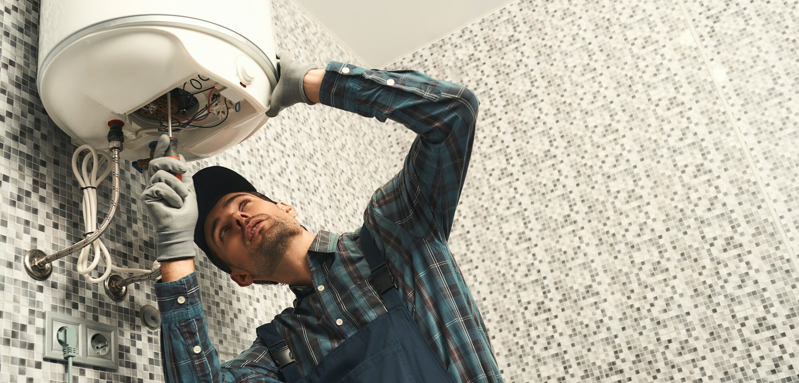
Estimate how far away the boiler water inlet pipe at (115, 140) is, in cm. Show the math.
Endpoints: (121, 120), (44, 280)
Physical span ~ 29.8 cm
Span in the image = sqrt((121 - 44)**2 + (280 - 120)**2) = 178 px
Focal length ~ 630 px
Depth = focal length * physical span / span in the image = 630 * 29.8 / 178 = 105.5 cm
